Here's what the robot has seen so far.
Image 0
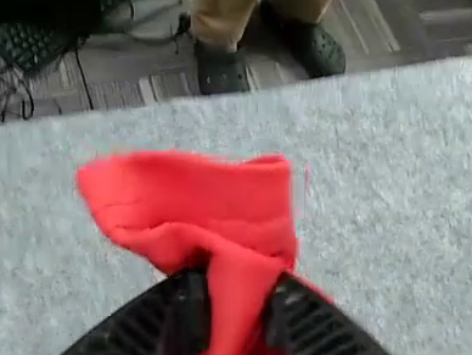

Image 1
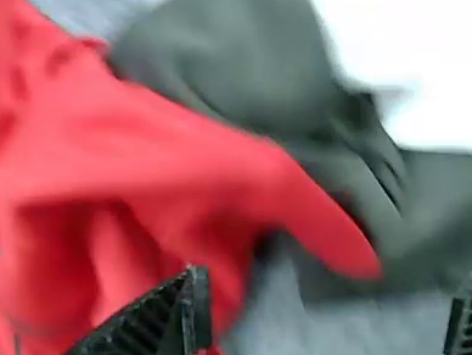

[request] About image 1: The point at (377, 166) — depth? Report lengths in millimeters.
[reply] 253 mm
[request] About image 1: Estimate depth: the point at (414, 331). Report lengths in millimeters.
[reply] 257 mm
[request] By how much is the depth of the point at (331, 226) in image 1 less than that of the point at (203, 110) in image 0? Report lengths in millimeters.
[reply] 191 mm
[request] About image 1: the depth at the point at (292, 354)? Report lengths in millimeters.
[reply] 256 mm
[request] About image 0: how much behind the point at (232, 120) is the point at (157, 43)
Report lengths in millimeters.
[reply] 814 mm
